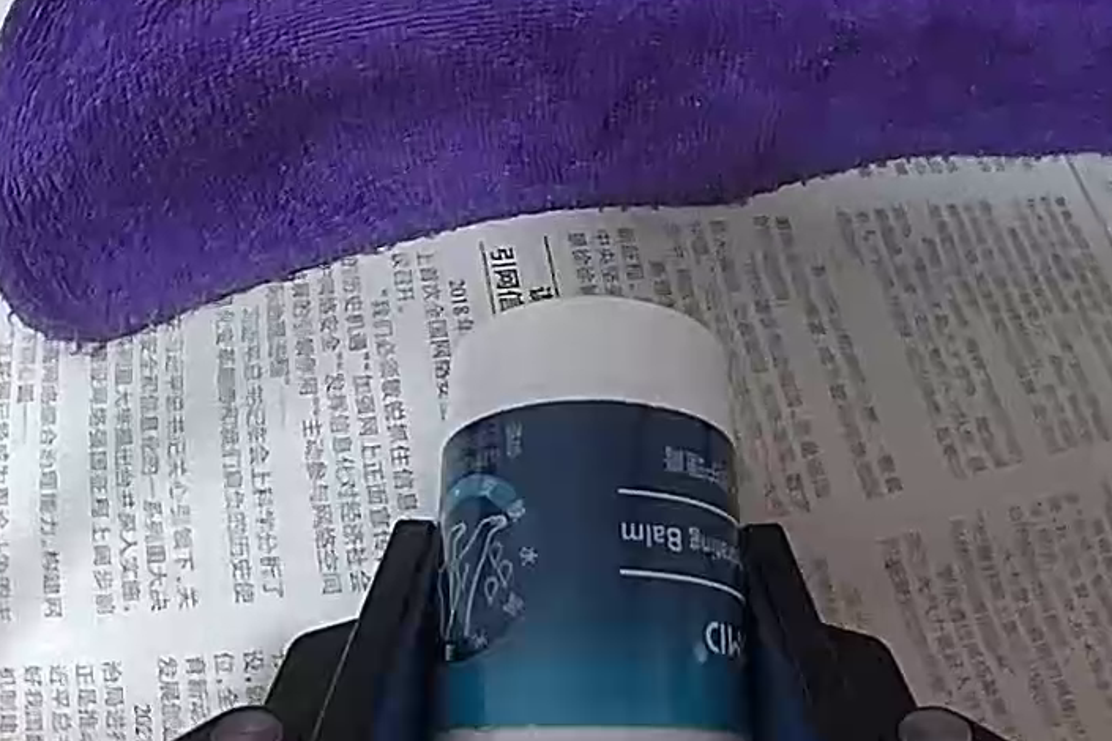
The span of the blue label from edge to edge is 0.032 m.
The blue label sits 0.097 m from the camera.
